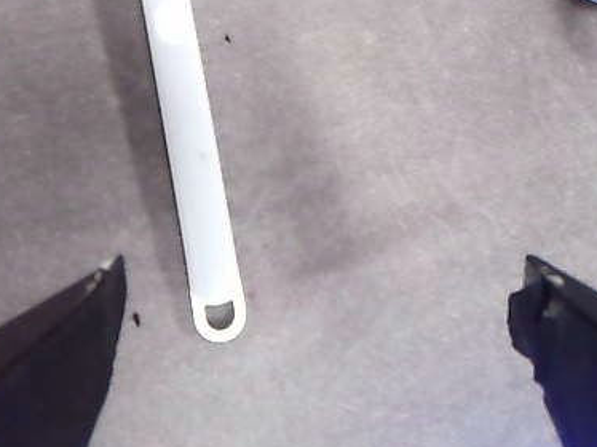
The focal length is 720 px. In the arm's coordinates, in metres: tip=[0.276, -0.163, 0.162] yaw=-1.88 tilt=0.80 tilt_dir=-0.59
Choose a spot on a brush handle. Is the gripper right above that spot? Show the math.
Brush handle: pixel (213, 275)
Where the gripper would land: (215, 366)
Offset right in the image ≈ -0.004 m
Offset up in the image ≈ 0.031 m
Image right, in the arm's axes = (cos(yaw), sin(yaw)) = (cos(-1.88), sin(-1.88)) = (-0.304, -0.953)
Image up, in the arm's axes = (-sin(yaw), cos(yaw)) = (0.953, -0.304)
Move = offset right × image right + offset up × image up = -0.004 × (-0.304, -0.953) + 0.031 × (0.953, -0.304) = (0.031, -0.006) m
Target = tip + move = (0.276, -0.163) + (0.031, -0.006) = (0.307, -0.169) m
Length of the move = √(0.031² + (-0.006)²) = 0.032 m
Lined up (within 0.02 m)? 0.032 ≥ 0.02, so no
